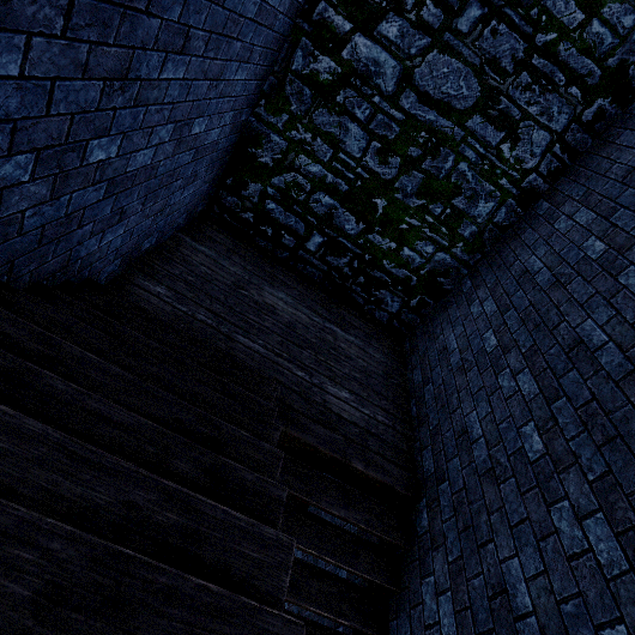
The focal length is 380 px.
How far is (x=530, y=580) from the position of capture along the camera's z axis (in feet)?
9.10

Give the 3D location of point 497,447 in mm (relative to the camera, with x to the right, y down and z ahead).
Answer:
(1739, 1233, 3645)

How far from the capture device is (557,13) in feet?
13.4

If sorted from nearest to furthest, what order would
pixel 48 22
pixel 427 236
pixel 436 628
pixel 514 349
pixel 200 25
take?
1. pixel 48 22
2. pixel 200 25
3. pixel 436 628
4. pixel 514 349
5. pixel 427 236

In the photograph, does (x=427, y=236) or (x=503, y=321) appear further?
(x=427, y=236)

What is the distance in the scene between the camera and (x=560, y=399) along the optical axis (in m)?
3.27

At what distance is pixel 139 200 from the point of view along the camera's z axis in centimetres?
354

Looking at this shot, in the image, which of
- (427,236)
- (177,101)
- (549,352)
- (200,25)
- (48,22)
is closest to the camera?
(48,22)

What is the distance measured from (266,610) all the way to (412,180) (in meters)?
5.26

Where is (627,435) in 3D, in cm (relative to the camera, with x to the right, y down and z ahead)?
(220, 83, 263)

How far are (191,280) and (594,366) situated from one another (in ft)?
14.2

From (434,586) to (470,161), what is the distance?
4963 millimetres

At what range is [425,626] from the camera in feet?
11.1

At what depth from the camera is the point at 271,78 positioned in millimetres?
4932

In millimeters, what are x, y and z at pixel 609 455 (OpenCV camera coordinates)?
(2097, 984, 2677)

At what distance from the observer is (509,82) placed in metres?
4.53

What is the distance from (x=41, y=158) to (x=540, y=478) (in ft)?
13.2

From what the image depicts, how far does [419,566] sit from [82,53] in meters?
4.66

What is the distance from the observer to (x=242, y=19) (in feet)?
10.4

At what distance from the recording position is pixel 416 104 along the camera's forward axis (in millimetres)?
4827

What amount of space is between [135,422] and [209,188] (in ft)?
14.7

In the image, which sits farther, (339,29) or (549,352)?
(339,29)

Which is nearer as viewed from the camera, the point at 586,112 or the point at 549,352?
the point at 549,352
